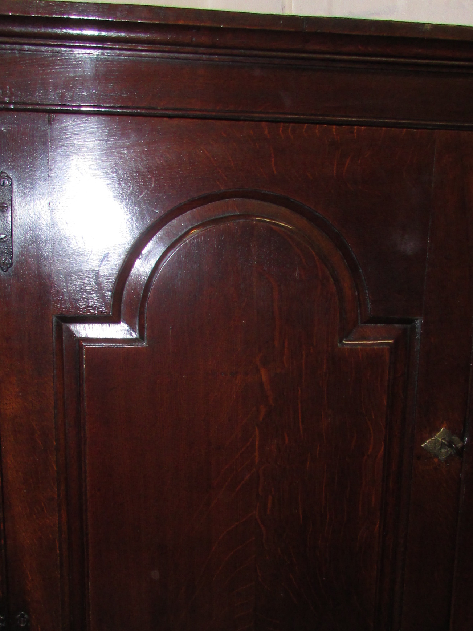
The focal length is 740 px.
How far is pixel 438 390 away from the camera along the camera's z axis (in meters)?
1.21

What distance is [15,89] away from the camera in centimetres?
108

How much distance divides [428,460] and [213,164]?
0.58 m

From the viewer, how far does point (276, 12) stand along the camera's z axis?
5.85ft

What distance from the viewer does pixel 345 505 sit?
3.97 feet

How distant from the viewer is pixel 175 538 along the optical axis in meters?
1.17

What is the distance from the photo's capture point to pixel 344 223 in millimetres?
1165

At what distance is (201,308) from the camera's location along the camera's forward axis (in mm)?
1154

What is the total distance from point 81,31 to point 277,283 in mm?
443

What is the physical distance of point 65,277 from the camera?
112cm

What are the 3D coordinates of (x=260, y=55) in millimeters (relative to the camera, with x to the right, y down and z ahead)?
(34, -364, 1119)

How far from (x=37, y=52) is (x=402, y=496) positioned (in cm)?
87

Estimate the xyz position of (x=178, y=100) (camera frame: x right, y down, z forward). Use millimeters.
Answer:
(-84, -304, 1120)

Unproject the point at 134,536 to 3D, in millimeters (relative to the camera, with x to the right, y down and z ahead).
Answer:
(-166, 357, 1164)

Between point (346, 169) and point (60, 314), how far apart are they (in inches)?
19.0

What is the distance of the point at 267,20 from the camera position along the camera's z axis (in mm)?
1092

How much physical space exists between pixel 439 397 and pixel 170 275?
1.57 feet

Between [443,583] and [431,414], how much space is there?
30 cm
